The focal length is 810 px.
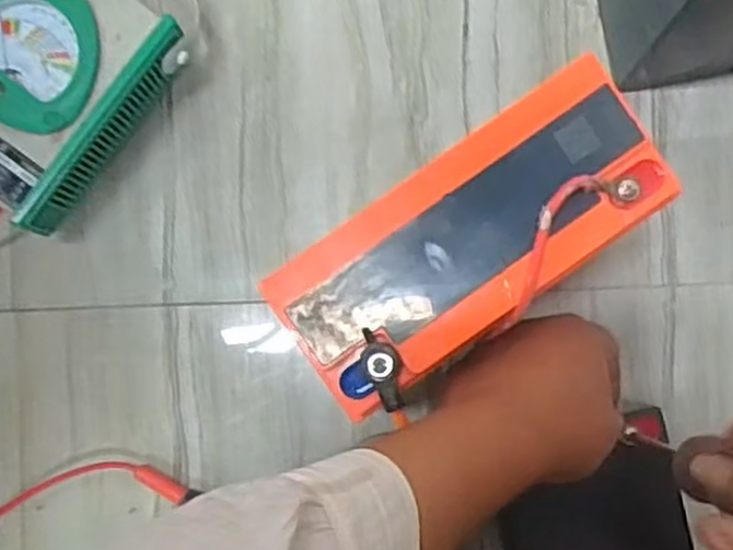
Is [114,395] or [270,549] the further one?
[114,395]

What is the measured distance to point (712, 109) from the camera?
548 mm

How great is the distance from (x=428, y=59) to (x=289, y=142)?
4.23 inches

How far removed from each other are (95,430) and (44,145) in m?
0.185

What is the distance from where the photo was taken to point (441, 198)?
1.201ft

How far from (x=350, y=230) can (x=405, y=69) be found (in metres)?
0.227

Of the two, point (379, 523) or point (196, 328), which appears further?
point (196, 328)

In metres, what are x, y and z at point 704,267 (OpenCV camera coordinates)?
(0.228, -0.005, 0.539)

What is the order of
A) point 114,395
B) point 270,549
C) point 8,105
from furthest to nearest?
point 114,395
point 8,105
point 270,549

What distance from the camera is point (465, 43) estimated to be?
559 mm

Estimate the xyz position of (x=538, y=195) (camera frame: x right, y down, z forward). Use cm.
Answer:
(7.8, -3.5, 36.9)

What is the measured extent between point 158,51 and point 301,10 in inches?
4.48

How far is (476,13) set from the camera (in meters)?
0.561

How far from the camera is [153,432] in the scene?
21.51 inches

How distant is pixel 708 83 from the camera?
55.0 centimetres

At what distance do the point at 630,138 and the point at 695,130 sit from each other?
211mm

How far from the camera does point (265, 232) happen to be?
21.89 inches

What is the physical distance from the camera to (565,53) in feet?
1.830

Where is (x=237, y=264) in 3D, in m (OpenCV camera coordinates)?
(-0.085, -0.006, 0.555)

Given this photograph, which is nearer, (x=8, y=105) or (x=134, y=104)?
(x=8, y=105)

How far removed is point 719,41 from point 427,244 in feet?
0.972

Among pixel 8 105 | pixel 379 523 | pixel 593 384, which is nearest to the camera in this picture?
pixel 379 523

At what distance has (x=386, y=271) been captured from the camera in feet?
1.200
